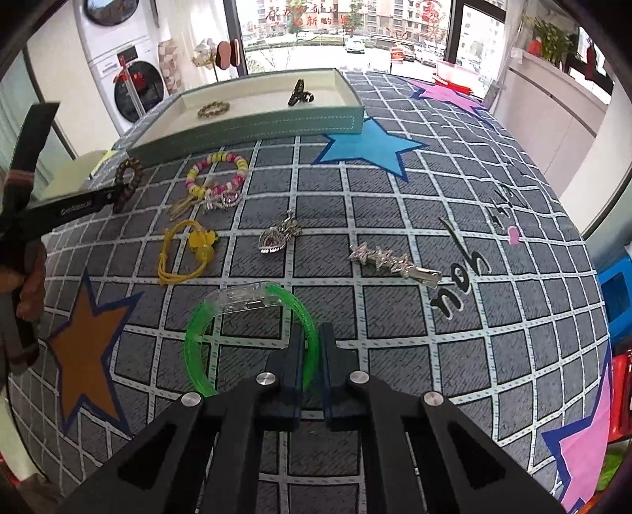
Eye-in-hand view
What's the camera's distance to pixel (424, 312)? 0.136 m
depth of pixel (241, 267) 0.158 m
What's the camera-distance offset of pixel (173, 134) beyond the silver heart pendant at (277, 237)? 0.045 m
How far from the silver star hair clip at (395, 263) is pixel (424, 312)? 0.036 m
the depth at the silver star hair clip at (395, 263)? 0.145 m
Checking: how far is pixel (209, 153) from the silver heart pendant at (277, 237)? 0.159 m
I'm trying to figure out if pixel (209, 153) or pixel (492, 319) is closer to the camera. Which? pixel (492, 319)
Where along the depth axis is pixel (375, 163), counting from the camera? 0.209 m
